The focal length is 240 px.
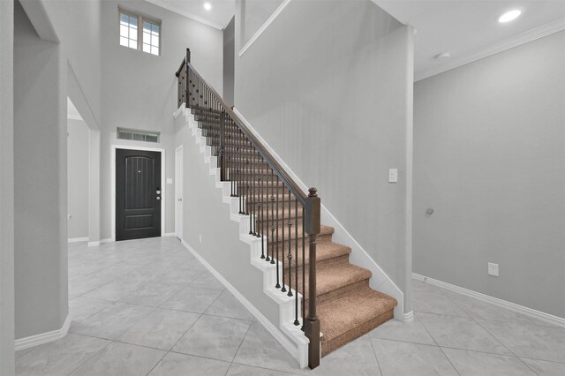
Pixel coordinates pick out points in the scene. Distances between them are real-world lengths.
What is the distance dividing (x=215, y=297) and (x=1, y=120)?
7.72ft

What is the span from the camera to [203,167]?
3645mm

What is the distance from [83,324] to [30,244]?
0.85 meters

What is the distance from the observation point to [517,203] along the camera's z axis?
7.95 ft

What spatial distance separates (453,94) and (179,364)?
12.5ft

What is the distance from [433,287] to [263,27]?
4.90 metres

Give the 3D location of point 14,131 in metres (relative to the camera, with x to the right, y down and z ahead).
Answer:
(-2.00, -0.42, 1.79)

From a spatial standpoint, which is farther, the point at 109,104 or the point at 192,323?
the point at 109,104

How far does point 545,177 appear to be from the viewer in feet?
7.43

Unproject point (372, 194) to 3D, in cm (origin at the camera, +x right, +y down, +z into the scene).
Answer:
(95, 7, 252)

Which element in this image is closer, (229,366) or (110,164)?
(229,366)

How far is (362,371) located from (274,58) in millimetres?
4326

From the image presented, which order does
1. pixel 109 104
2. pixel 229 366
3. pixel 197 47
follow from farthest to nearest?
pixel 197 47 > pixel 109 104 > pixel 229 366

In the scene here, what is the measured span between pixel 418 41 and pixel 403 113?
0.83 metres

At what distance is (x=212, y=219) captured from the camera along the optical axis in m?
3.30

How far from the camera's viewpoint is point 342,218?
9.40 feet

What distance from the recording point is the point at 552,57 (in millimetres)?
2219

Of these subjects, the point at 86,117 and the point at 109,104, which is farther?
the point at 109,104

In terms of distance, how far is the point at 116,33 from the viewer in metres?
5.33

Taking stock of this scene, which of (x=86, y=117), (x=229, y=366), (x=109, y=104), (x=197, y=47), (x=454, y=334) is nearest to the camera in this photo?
(x=229, y=366)

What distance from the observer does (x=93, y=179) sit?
501 cm

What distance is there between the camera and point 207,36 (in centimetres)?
659

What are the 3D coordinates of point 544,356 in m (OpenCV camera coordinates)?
(1.94, 1.25, 1.79)
